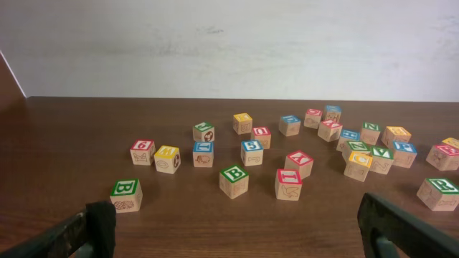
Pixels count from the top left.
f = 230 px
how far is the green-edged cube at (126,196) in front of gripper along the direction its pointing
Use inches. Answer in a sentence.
Moving straight along its axis, the tool tip reaches the level of the green-edged cube at (126,196) after 6 in.
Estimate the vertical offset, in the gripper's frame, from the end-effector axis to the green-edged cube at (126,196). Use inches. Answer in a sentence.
In the gripper's own frame, the vertical correction needed to align with the green-edged cube at (126,196) is 5 in down.
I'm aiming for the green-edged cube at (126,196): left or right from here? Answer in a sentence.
To bring the tool in line with the green-edged cube at (126,196), nudge it left.
